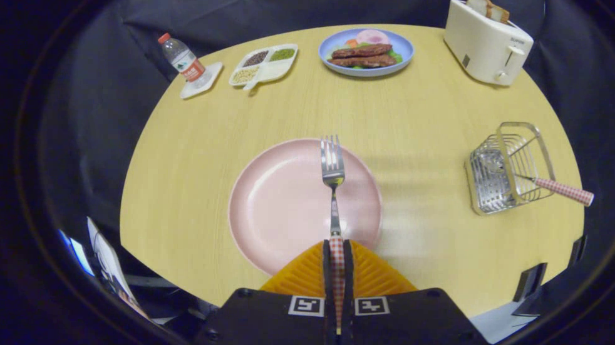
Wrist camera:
Q: From the camera, how far is the spot at pixel (315, 202)? [millimeters] Tell me briefly.
A: Close to 258 millimeters.
Q: farther from camera: the spot at pixel (188, 71) or the spot at pixel (304, 105)? Tell me briefly.
A: I'd go with the spot at pixel (188, 71).
Q: How far off is the spot at pixel (444, 66) from whoever took this picture? [millimeters] Tell me briefly.
A: Looks like 293 millimeters.
Q: What's the distance from my viewpoint to the spot at pixel (401, 233)? [millimeters] Tell me briefly.
A: Around 220 millimeters.
Q: Can you tell how far the spot at pixel (361, 217) is from the camera? [millimeters] Tell me briefly.
A: It's 231 millimeters away.
